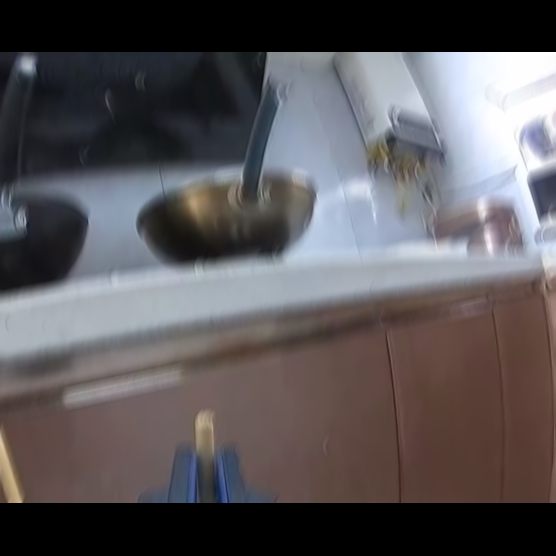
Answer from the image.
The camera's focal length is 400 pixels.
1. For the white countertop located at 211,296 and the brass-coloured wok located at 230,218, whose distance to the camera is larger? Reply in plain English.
As for the white countertop located at 211,296 and the brass-coloured wok located at 230,218, the farther away is the brass-coloured wok.
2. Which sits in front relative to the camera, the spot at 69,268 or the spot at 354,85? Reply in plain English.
Out of the spot at 69,268 and the spot at 354,85, closest to the camera is the spot at 69,268.
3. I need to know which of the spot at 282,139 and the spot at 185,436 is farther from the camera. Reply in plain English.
Of the two, the spot at 282,139 and the spot at 185,436, the farther is the spot at 282,139.
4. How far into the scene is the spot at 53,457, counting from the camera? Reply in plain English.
The spot at 53,457 sits 23.8 cm from the camera.
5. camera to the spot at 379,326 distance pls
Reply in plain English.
The z-distance from the camera to the spot at 379,326 is 43.6 cm.
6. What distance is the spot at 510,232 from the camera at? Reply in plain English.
The distance between the lens and the spot at 510,232 is 115.8 cm.
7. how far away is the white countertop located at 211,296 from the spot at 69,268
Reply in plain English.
Straight-line distance, the spot at 69,268 to the white countertop located at 211,296: 32.6 cm.
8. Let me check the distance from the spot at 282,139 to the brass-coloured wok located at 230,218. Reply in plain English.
Taking depth into account, the spot at 282,139 and the brass-coloured wok located at 230,218 are 69.9 cm apart.
